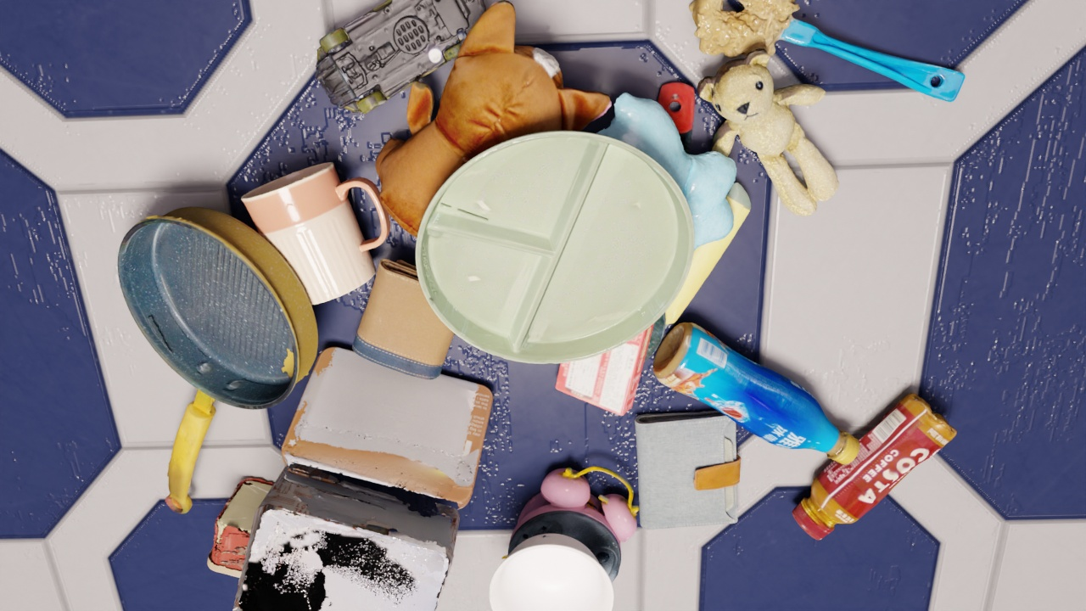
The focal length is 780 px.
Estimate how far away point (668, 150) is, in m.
0.637
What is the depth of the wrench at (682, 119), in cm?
72.1
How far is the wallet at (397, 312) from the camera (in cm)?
73.1
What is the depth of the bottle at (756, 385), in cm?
75.7
